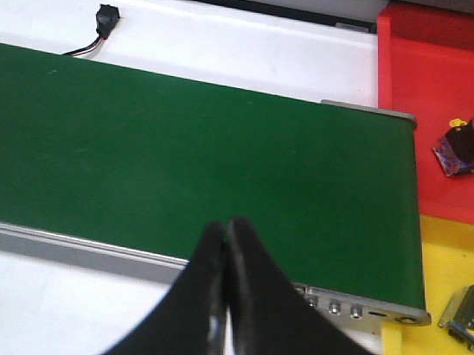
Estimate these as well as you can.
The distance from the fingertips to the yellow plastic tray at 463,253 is 12.6 inches.
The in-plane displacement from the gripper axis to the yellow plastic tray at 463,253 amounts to 7.7 inches right and 5.7 inches down.
